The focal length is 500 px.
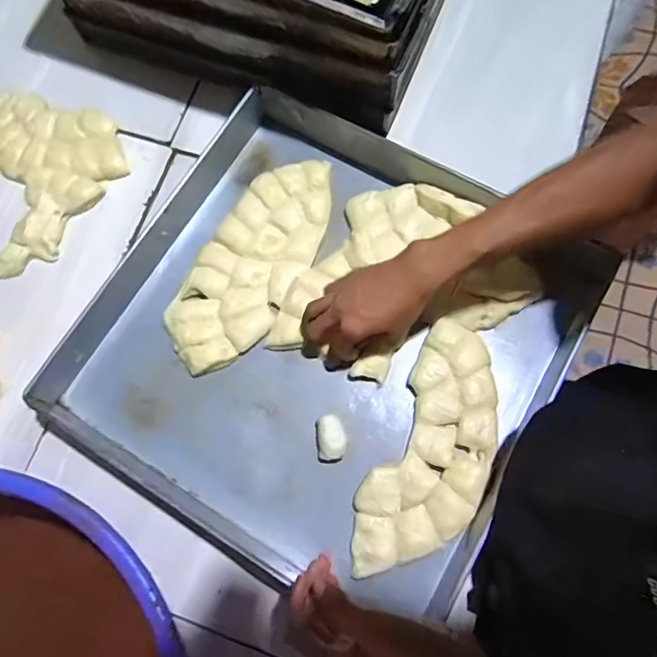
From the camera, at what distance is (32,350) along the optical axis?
59.9 centimetres

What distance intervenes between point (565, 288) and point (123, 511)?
0.556 meters

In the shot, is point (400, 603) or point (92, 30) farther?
point (92, 30)

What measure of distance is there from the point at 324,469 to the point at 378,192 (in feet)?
1.057

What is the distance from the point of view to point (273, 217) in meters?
0.606

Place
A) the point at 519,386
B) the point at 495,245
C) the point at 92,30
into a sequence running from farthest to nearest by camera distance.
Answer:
1. the point at 92,30
2. the point at 519,386
3. the point at 495,245

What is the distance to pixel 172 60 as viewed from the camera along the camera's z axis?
2.147 ft

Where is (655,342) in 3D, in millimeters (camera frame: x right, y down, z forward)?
(941, 39, 1448)

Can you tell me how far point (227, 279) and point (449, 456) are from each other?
0.313m

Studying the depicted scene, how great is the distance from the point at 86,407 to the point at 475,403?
0.424 meters

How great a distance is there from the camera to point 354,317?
19.17 inches

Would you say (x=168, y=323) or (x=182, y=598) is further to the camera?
(x=168, y=323)

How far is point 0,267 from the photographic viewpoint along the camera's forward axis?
2.018ft

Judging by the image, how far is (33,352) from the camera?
0.597m

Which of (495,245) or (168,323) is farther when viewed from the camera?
(168,323)

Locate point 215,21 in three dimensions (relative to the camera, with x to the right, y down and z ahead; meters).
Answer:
(-0.128, -0.346, 0.567)

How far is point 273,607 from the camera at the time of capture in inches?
19.71

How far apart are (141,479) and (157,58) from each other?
53.0 centimetres

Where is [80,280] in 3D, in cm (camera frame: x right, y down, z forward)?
(-30.8, -6.0, 62.7)

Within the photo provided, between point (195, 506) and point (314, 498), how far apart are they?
0.411 ft

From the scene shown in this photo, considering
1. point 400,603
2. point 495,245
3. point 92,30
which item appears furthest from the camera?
point 92,30

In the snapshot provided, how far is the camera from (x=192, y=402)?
1.847ft

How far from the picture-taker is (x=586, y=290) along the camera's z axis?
1.947ft
